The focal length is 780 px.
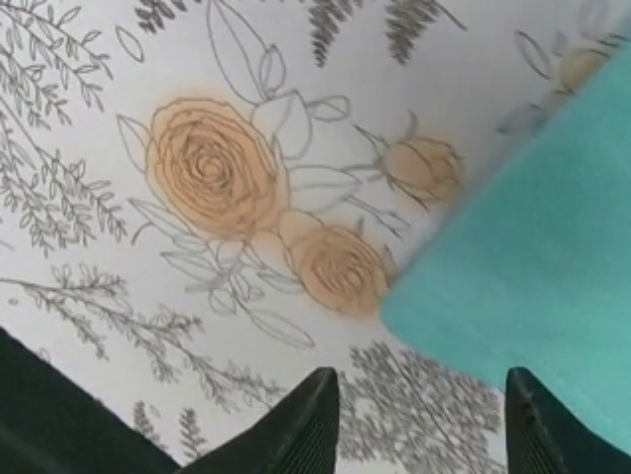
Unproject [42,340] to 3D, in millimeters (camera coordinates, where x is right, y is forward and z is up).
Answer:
(-90, 274, -35)

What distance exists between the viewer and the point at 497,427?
208mm

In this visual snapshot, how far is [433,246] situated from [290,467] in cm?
9.8

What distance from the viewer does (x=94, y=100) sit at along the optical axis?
0.211 m

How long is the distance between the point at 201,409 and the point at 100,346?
39mm

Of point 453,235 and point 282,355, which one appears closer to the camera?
point 453,235

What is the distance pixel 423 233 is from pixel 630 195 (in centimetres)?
5.1

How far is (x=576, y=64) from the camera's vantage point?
152 millimetres

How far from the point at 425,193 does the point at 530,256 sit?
2.9cm

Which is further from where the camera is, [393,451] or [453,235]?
[393,451]

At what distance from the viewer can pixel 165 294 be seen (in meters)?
0.237

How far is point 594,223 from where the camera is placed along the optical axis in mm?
161

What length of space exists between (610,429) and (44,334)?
18.4 centimetres

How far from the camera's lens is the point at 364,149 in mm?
183

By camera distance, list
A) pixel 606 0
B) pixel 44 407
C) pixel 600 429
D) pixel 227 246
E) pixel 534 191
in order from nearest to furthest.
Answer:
pixel 606 0 → pixel 534 191 → pixel 600 429 → pixel 227 246 → pixel 44 407

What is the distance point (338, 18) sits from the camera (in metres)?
0.170

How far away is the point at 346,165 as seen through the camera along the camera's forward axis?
0.188 meters

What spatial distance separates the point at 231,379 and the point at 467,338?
84 millimetres

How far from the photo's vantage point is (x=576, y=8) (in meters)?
0.147

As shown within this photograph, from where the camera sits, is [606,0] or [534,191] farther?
[534,191]

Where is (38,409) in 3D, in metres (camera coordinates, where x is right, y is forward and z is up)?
(-0.100, 0.297, -0.063)

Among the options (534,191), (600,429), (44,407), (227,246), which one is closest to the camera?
(534,191)

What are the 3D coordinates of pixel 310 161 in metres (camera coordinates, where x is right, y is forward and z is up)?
(-0.001, 0.191, 0.018)
